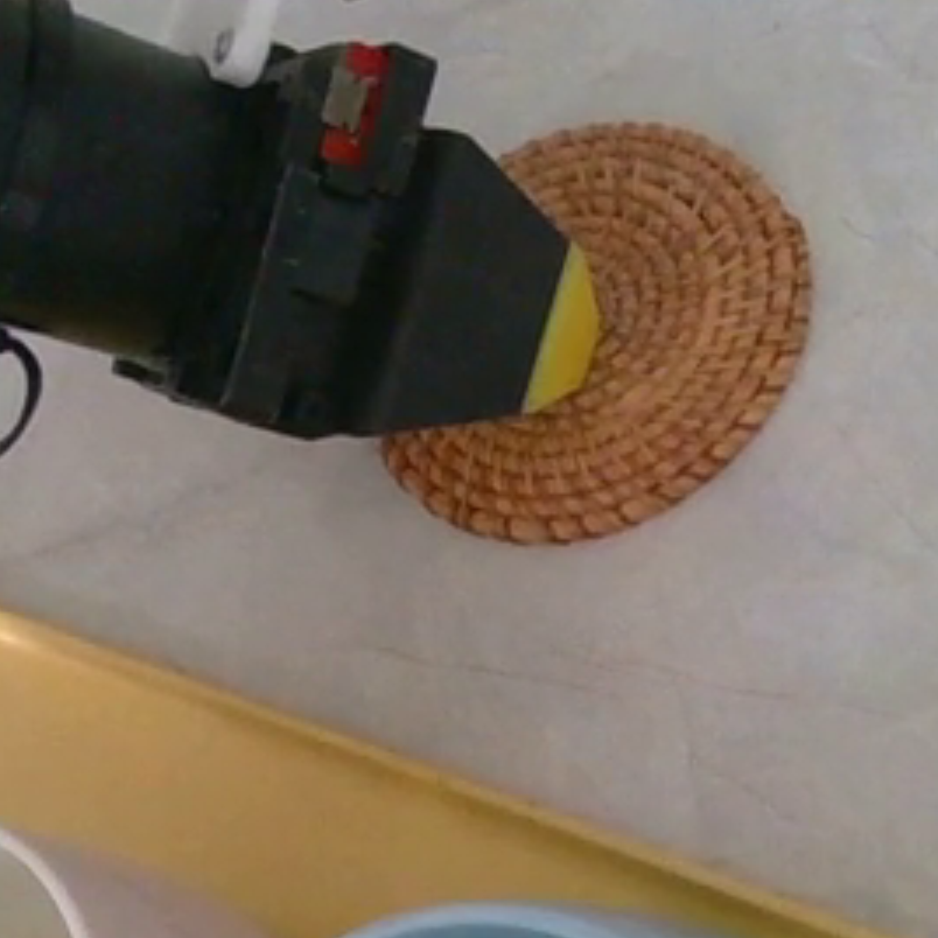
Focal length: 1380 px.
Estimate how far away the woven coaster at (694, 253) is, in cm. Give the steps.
Physical size ≈ 10.2 cm
Edge pixels: (531, 539), (705, 141)
Apparent size = √((705 − 531)² + (539 − 141)²) = 434 px
Distance = focal length × physical size / apparent size = 1380 × 10.2 / 434 = 32.4 cm
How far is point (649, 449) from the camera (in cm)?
30.1
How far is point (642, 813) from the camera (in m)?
0.28
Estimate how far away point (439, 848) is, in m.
0.29
